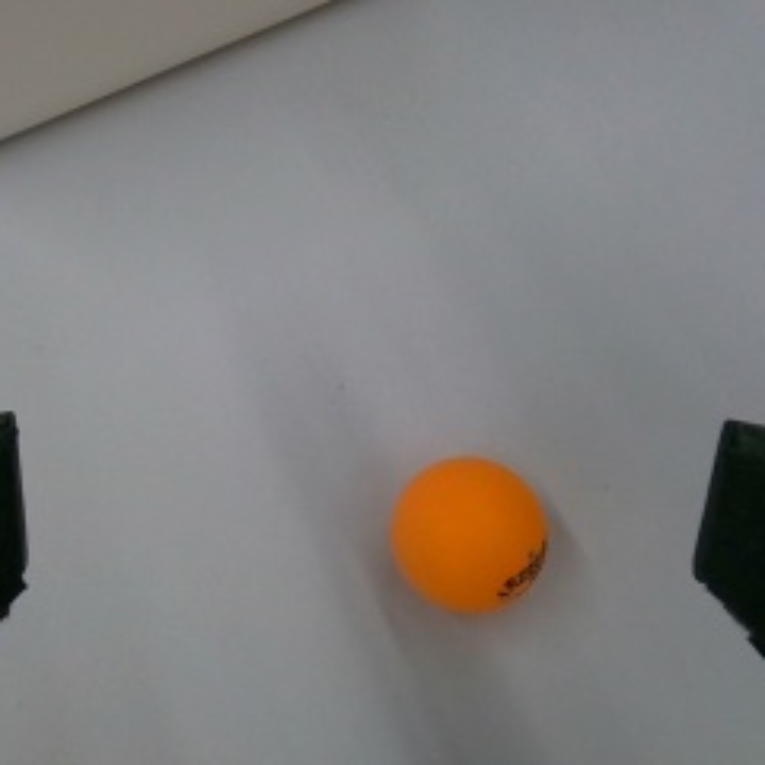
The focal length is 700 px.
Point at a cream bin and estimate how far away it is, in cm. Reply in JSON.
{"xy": [11, 62], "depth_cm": 23.8}
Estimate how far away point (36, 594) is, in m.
0.208
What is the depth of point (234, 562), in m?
0.205
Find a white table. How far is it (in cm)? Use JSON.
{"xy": [285, 288], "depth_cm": 24.0}
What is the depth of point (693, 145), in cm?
24.6
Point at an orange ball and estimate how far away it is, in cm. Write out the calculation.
Pixel: (470, 533)
Endpoints: (390, 535), (546, 535)
Apparent size = 546 - 390 = 156 px
Actual size ≈ 3.9 cm
Depth = focal length · actual size / apparent size = 700 · 3.9 / 156 = 17.5 cm
